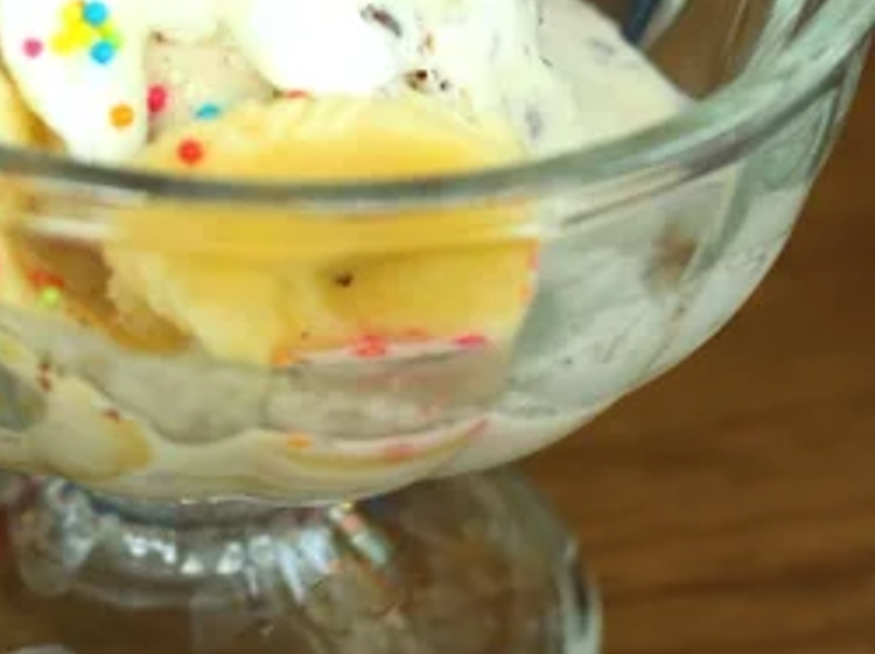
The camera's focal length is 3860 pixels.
Prompt: How far is the banana slice near 327,257 from where the picture was taken? Roughly is fine. Don't use digits.
Response: twenty-seven centimetres

Prompt: hey which is further back, point 537,561 or point 68,29
Response: point 537,561

Prompt: Find out if point 106,617 is farther than 60 centimetres from the camera
(Y/N)
Response: N

Prompt: What's the range from the camera to point 474,386? Roughly is fine. Don't use digits.
Response: twenty-eight centimetres

